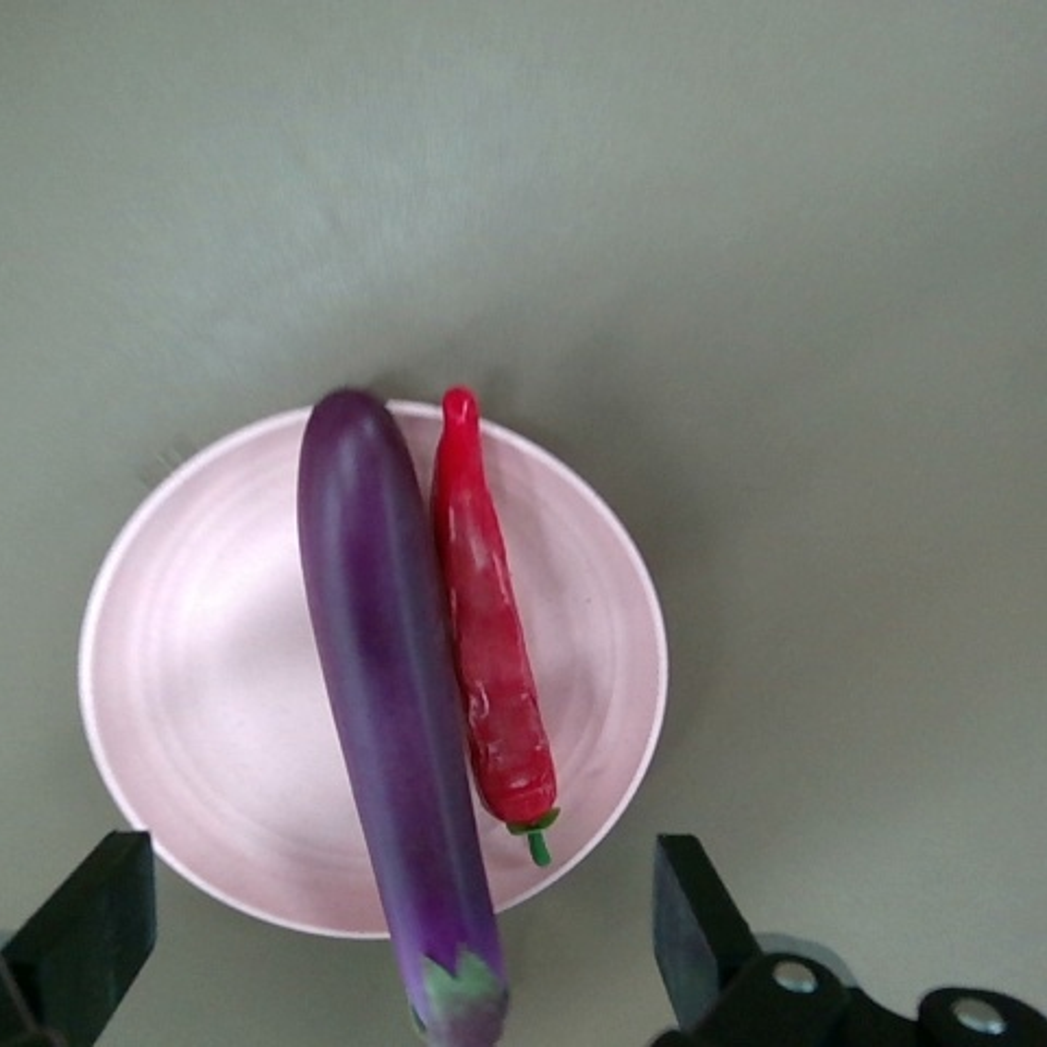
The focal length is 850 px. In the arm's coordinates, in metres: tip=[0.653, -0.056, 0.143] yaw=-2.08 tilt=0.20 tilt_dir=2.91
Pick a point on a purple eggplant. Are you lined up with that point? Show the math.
Purple eggplant: at (378, 609)
Going straight down, the gripper lands at: (408, 651)
Error right in the image ≈ -0.009 m
Error up in the image ≈ 0.013 m
Image right, in the arm's axes = (cos(yaw), sin(yaw)) = (cos(-2.08), sin(-2.08)) = (-0.487, -0.873)
Image up, in the arm's axes = (-sin(yaw), cos(yaw)) = (0.873, -0.487)
Move = error right × image right + error up × image up = -0.009 × (-0.487, -0.873) + 0.013 × (0.873, -0.487) = (0.016, 0.002) m
Target = tip + move = (0.653, -0.056) + (0.016, 0.002) = (0.669, -0.054) m
Length of the move = √(0.016² + 0.002²) = 0.016 m
Lined up (within 0.02 m)? 0.016 < 0.02, so yes
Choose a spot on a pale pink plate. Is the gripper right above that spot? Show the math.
Pale pink plate: at (203, 703)
Going straight down, the gripper lands at: (408, 651)
Error right in the image ≈ -0.076 m
Error up in the image ≈ -0.038 m
Image right, in the arm's axes = (cos(yaw), sin(yaw)) = (cos(-2.08), sin(-2.08)) = (-0.487, -0.873)
Image up, in the arm's axes = (-sin(yaw), cos(yaw)) = (0.873, -0.487)
Move = error right × image right + error up × image up = -0.076 × (-0.487, -0.873) + (-0.038) × (0.873, -0.487) = (0.004, 0.085) m
Target = tip + move = (0.653, -0.056) + (0.004, 0.085) = (0.657, 0.029) m
Length of the move = √(0.004² + 0.085²) = 0.085 m
Lined up (within 0.02 m)? 0.085 ≥ 0.02, so no
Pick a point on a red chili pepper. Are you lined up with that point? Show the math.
Red chili pepper: at (509, 747)
Going straight down, the gripper lands at: (408, 651)
Error right in the image ≈ 0.033 m
Error up in the image ≈ -0.045 m
Image right, in the arm's axes = (cos(yaw), sin(yaw)) = (cos(-2.08), sin(-2.08)) = (-0.487, -0.873)
Image up, in the arm's axes = (-sin(yaw), cos(yaw)) = (0.873, -0.487)
Move = error right × image right + error up × image up = 0.033 × (-0.487, -0.873) + (-0.045) × (0.873, -0.487) = (-0.055, -0.007) m
Target = tip + move = (0.653, -0.056) + (-0.055, -0.007) = (0.598, -0.063) m
Length of the move = √((-0.055)² + (-0.007)²) = 0.055 m
Lined up (within 0.02 m)? 0.055 ≥ 0.02, so no
